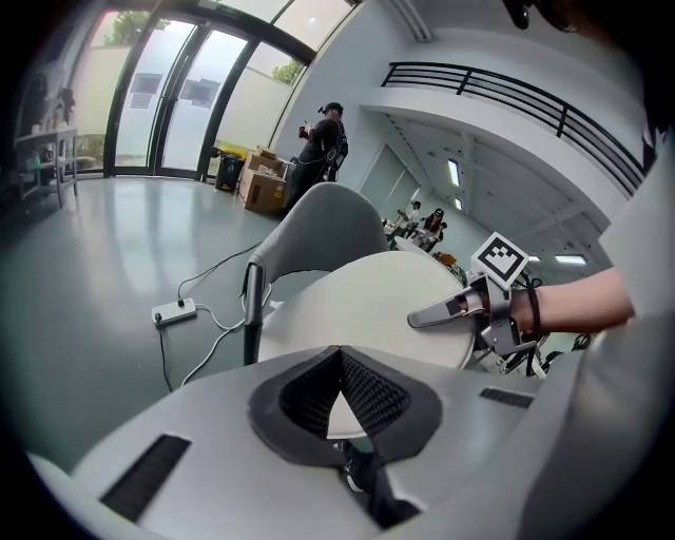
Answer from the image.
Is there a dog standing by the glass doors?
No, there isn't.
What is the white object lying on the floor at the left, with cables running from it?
A power strip
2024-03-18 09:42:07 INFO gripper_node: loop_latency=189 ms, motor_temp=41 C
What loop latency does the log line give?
The log line gives a loop latency of 189 ms.
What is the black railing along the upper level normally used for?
Stopping people from falling
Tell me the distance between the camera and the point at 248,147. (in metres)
About 2.02 metres.
